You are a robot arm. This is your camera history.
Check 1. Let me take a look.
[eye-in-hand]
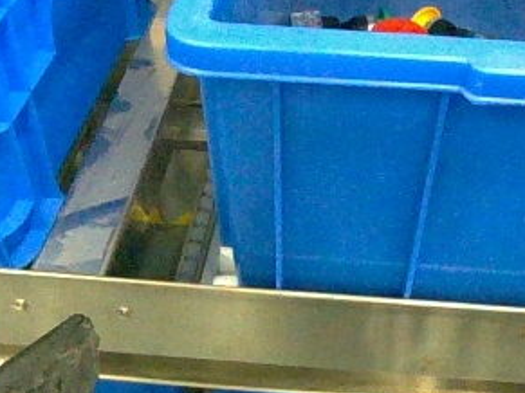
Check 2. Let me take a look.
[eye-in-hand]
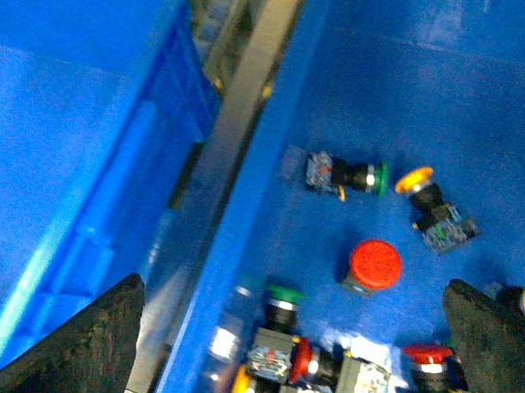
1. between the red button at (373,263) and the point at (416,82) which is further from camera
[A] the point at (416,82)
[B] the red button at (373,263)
A
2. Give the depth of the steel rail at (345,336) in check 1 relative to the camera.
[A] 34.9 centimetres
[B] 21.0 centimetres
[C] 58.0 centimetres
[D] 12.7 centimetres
A
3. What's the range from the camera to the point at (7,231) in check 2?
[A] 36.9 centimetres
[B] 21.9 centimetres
A
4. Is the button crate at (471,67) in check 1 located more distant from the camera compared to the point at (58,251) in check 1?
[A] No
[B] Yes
A
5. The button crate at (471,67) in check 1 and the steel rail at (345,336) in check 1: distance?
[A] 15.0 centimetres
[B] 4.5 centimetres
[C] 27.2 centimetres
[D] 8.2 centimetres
A
